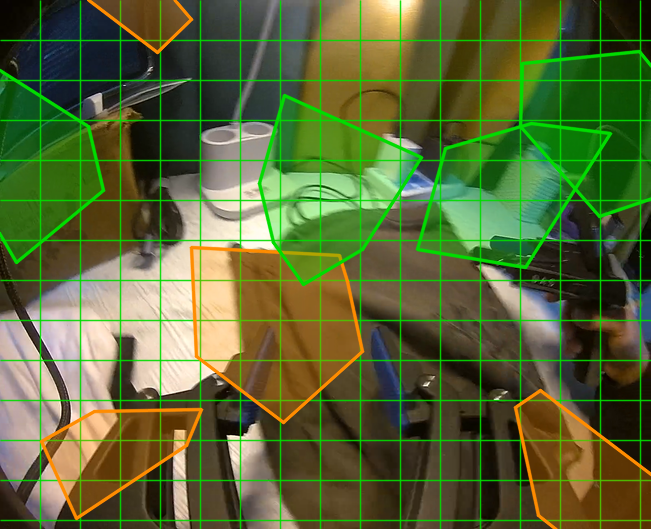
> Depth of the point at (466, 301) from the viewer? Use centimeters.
20.9cm
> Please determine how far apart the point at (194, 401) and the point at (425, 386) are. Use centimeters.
7.6cm
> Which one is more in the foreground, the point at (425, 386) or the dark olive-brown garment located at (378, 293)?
the point at (425, 386)
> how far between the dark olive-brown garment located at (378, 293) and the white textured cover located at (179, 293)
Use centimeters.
15.7cm
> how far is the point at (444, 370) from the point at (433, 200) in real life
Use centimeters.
26.9cm
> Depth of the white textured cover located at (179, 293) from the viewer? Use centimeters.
17.5cm
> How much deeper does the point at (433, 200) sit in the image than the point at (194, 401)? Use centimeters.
27.9cm
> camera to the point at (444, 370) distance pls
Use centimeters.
15.6cm
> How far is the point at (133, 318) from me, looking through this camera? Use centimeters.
15.0cm
